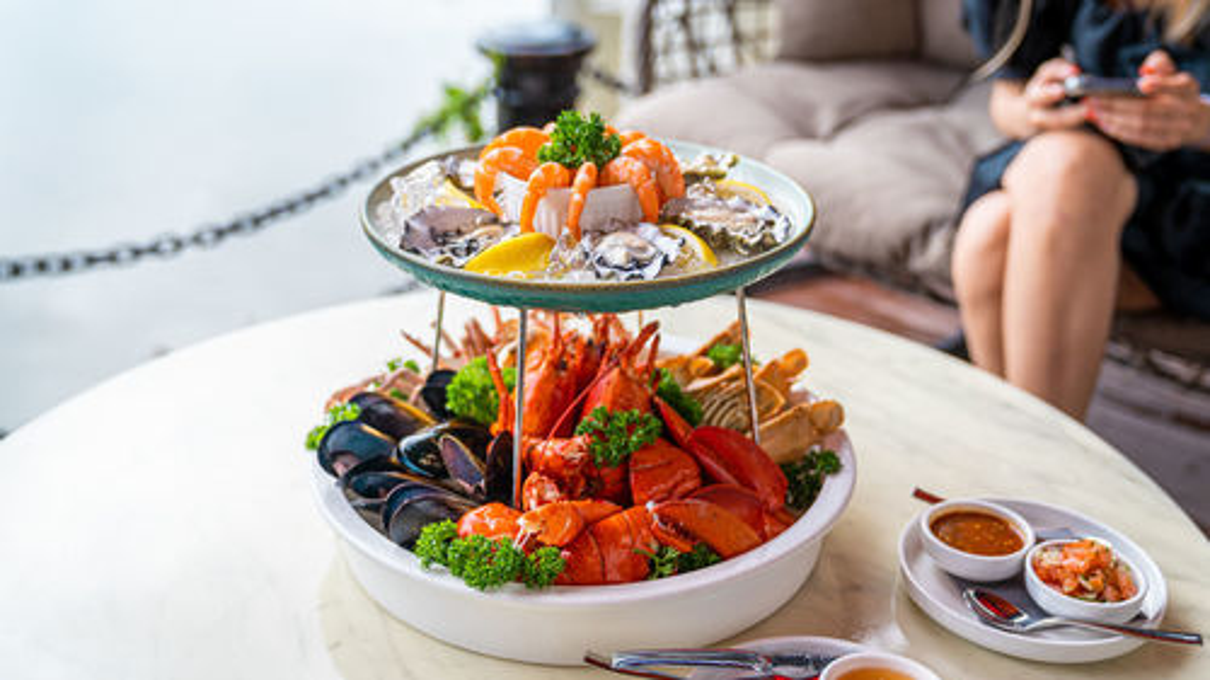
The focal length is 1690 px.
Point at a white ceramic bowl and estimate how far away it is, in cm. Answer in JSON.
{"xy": [591, 603], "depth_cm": 113.2}
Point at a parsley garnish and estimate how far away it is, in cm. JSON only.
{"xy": [487, 557], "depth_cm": 113.7}
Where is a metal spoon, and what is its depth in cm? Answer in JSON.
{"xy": [1032, 623], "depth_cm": 118.3}
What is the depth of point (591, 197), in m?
1.15
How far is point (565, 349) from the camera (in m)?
1.32
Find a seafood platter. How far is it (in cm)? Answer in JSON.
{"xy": [584, 405], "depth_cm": 129.4}
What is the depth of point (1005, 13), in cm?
190.3
